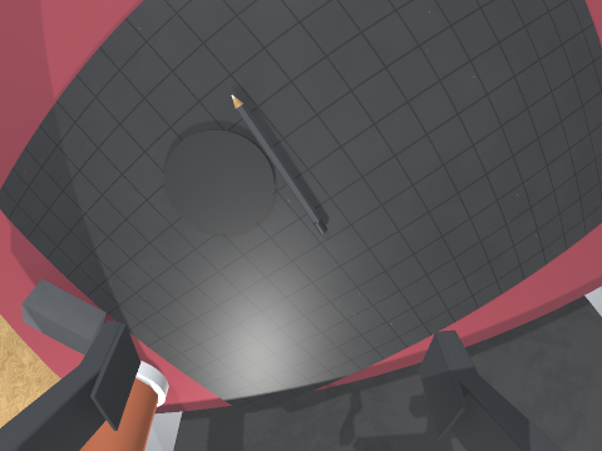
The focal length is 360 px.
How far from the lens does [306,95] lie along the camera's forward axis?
24.3 cm

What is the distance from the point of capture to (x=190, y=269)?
0.316 m

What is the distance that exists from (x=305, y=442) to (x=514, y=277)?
46.9cm

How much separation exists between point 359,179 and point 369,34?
112 millimetres

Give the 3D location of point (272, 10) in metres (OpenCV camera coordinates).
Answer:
(-0.018, -0.147, 0.211)

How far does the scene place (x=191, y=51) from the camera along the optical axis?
0.731ft

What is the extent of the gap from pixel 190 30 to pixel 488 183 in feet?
0.879

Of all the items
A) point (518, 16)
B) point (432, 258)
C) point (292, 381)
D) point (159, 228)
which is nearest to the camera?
point (518, 16)

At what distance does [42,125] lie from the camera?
240mm

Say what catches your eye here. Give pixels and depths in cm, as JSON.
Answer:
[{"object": "block", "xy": [63, 316], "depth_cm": 30.7}, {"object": "pencil", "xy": [279, 164], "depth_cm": 26.1}]

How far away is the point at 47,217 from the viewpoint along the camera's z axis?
11.20 inches

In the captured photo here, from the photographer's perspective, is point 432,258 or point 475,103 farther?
point 432,258

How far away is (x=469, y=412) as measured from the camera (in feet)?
0.297

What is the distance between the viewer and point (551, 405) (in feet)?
1.439

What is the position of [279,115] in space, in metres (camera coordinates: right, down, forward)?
(-0.015, -0.080, 0.249)

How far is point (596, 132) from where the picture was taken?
25.2 cm

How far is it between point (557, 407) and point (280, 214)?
56.1 cm
